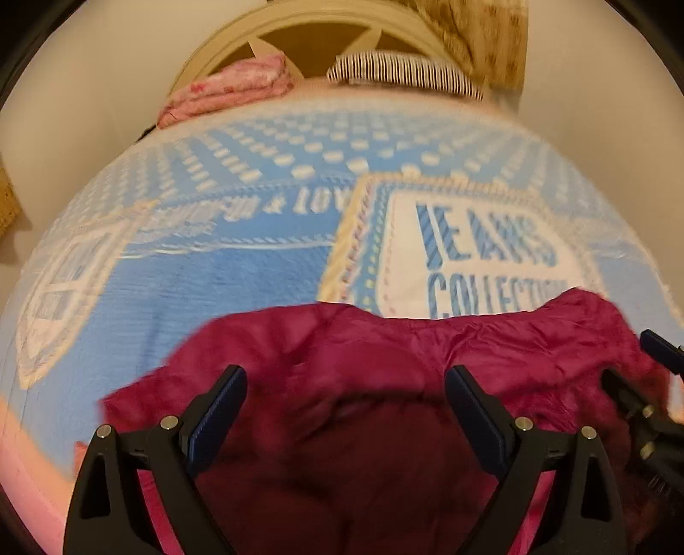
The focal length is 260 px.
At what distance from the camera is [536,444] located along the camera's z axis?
5.2 cm

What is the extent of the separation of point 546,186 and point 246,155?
1.754ft

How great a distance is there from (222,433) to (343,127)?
20.92 inches

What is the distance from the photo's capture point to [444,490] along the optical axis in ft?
0.325

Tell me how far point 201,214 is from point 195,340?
0.194m

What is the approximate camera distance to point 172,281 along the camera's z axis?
210 mm

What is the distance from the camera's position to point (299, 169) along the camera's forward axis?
329 mm

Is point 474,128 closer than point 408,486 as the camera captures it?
No

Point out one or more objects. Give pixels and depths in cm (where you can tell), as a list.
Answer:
- bed cover [213, 278]: 21.1 cm
- magenta puffer jacket [384, 349]: 14.9 cm
- headboard [308, 25]
- striped pillow [402, 72]: 74.8 cm
- folded pink blanket [226, 87]: 68.7 cm

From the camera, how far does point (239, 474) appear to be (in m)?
0.107

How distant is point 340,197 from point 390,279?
127mm

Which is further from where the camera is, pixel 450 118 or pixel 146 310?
pixel 450 118

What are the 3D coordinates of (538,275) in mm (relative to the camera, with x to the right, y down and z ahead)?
(194, -19, 212)

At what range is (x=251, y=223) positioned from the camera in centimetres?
25.8

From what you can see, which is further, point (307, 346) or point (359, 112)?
point (359, 112)

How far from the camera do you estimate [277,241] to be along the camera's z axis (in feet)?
0.783

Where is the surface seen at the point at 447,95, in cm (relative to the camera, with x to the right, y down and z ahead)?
(42.6, -82.7, 79.8)

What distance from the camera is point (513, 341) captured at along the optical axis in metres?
0.153
